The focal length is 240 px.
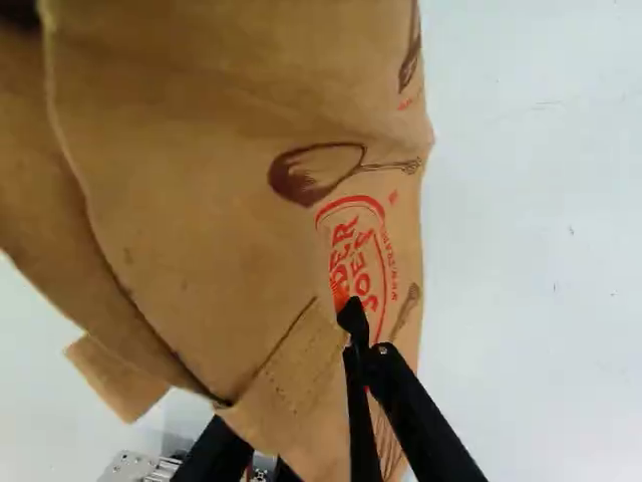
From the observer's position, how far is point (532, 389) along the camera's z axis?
1.382 feet

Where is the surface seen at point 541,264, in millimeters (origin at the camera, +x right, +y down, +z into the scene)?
(337, 22, 372)

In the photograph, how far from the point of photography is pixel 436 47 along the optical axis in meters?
0.314

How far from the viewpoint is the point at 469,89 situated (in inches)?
12.77

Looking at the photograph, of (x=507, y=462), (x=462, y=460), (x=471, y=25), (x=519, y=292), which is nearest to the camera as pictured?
(x=462, y=460)

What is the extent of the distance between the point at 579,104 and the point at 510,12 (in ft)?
0.525

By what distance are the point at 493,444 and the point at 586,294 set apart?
325 millimetres

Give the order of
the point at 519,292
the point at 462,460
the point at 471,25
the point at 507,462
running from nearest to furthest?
the point at 462,460 → the point at 471,25 → the point at 519,292 → the point at 507,462

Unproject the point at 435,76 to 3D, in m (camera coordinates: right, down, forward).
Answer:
(0.147, -0.236, 0.322)

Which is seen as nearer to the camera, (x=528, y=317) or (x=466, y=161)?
(x=466, y=161)

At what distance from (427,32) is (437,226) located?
0.259 metres

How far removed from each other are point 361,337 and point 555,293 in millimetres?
430

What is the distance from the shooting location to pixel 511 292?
382mm

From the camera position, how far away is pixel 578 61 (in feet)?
1.031

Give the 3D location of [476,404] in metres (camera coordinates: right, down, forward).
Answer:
(0.270, 0.278, 0.427)

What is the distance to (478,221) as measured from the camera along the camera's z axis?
0.359 meters

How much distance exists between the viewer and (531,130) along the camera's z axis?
13.11 inches

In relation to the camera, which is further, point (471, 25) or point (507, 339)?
point (507, 339)

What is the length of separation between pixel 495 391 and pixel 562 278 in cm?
22.5

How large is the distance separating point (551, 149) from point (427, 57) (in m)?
0.220

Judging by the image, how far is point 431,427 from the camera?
0.091 m

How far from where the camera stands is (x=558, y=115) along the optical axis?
329mm

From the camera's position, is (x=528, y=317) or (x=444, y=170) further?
(x=528, y=317)
